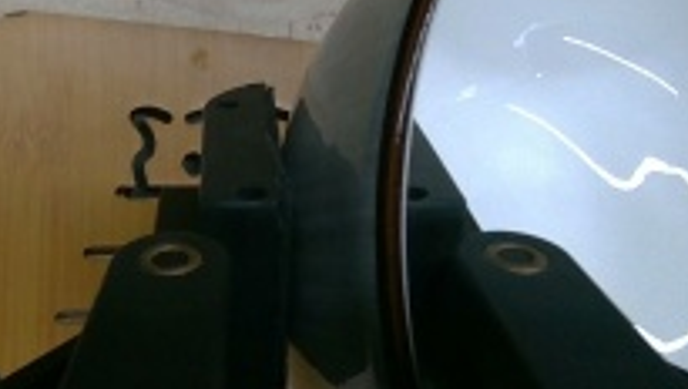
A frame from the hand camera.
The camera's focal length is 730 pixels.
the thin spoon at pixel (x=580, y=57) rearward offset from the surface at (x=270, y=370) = Not in view.
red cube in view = No.
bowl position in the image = (x=682, y=108)
